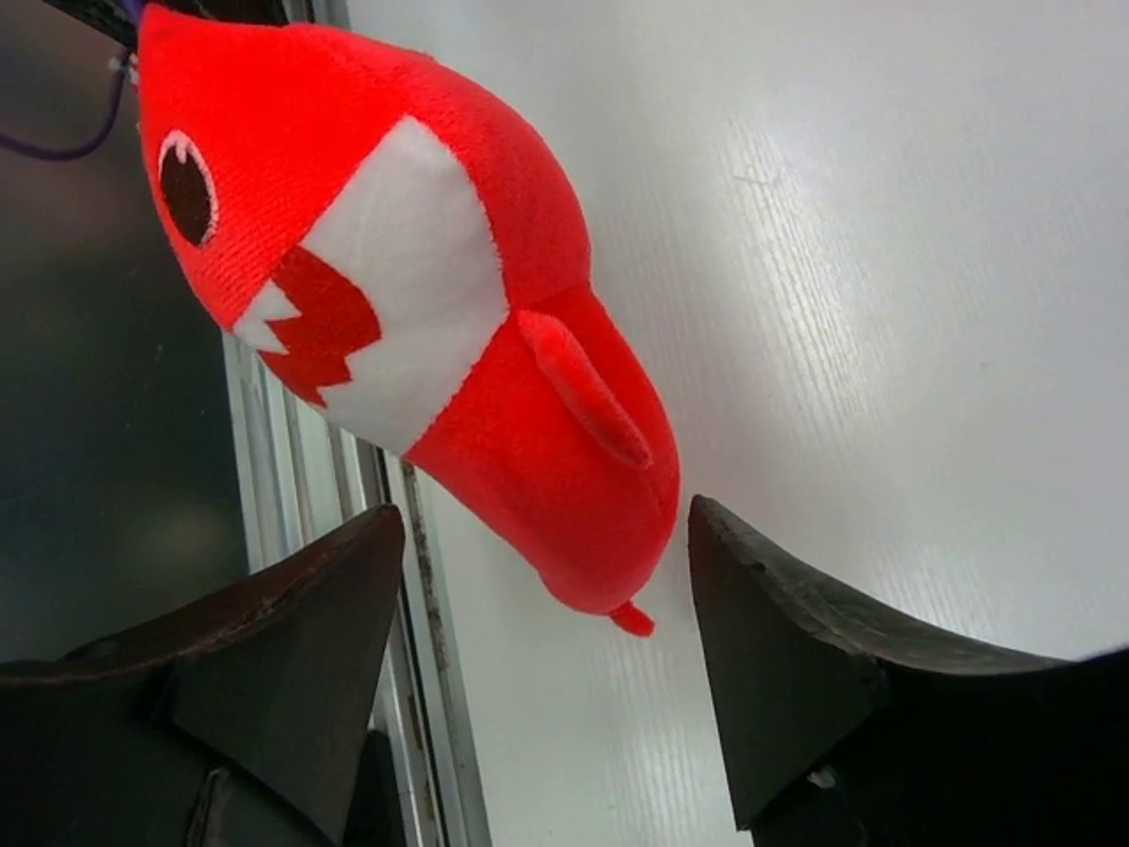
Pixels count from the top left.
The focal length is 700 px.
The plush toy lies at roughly 14.4 cm from the camera.
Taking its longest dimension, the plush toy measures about 16.8 cm.
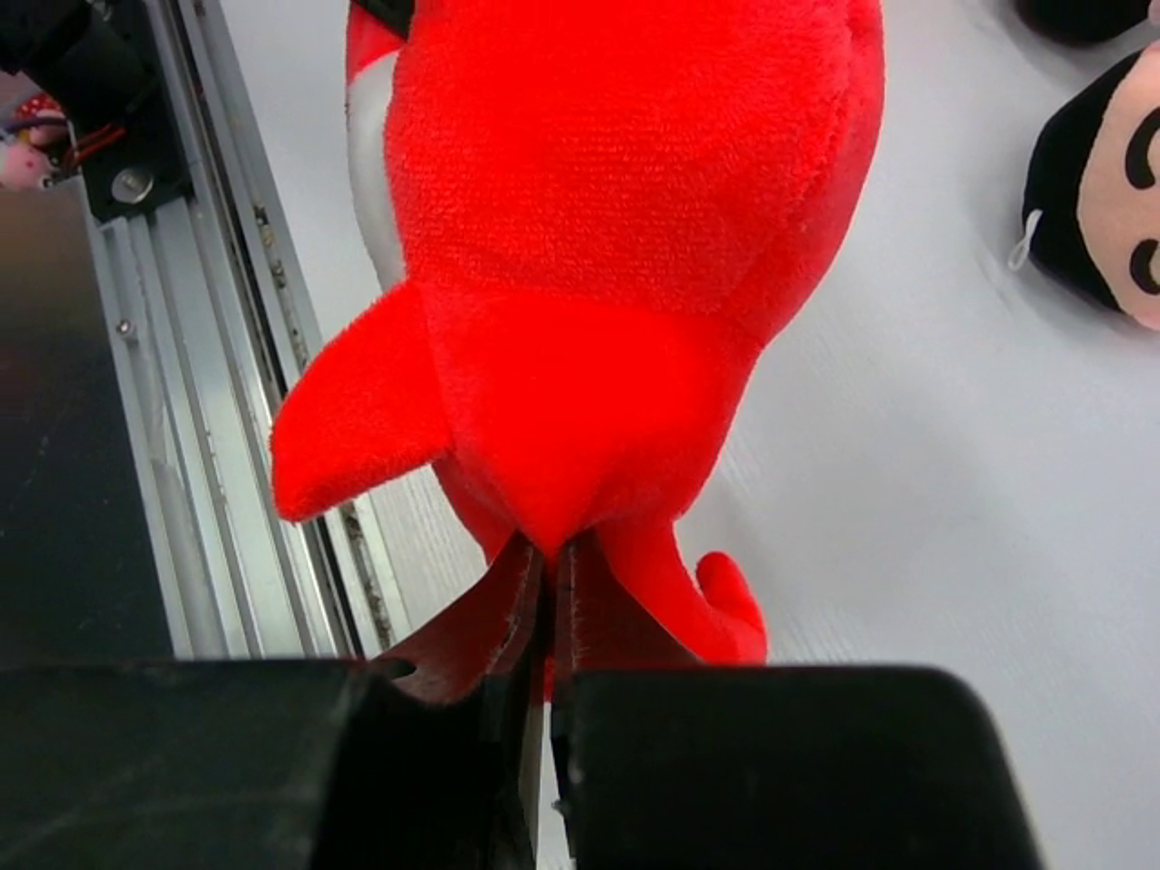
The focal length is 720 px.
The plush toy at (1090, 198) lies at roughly 32.4 cm from the camera.
